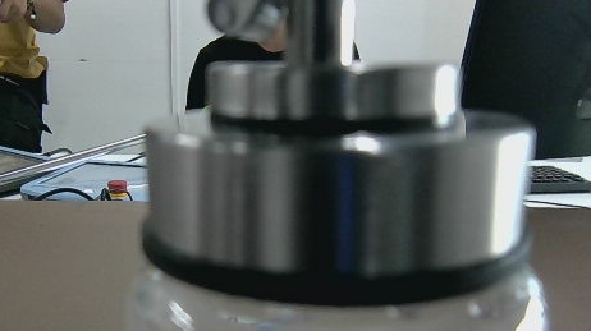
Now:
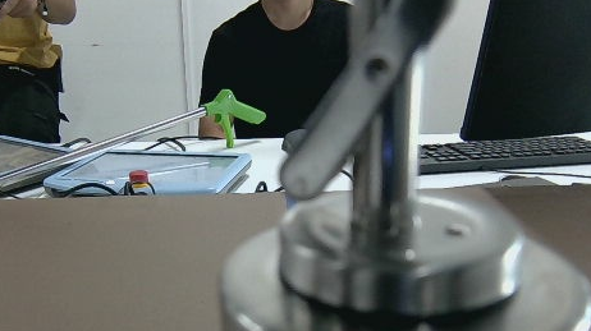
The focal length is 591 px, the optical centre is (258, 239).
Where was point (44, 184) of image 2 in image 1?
[20, 191]
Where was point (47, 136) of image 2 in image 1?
[28, 145]
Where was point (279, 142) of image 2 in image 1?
hidden
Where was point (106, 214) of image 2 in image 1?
[81, 217]
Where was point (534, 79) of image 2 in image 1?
[511, 103]
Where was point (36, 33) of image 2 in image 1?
[23, 42]
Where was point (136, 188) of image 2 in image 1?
[113, 196]
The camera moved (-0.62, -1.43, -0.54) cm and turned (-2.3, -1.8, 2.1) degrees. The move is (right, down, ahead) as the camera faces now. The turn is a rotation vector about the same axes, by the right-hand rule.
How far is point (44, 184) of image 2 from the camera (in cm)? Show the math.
Same point in image 1: (20, 191)
Lens distortion: small
Corrected for the turn = (20, 191) rotated by (2.3, 1.8, -2.1) degrees = (38, 176)
Parallax in y = 176 − 184 = -8 px, too small to triangulate
Depth by eye ≈ 94.5 cm
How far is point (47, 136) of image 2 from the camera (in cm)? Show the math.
Same point in image 1: (28, 145)
Lens distortion: small
Corrected for the turn = (28, 145) rotated by (2.3, 1.8, -2.1) degrees = (44, 130)
Parallax in y = 130 − 136 = -6 px, too small to triangulate
Depth by eye ≈ 146.3 cm
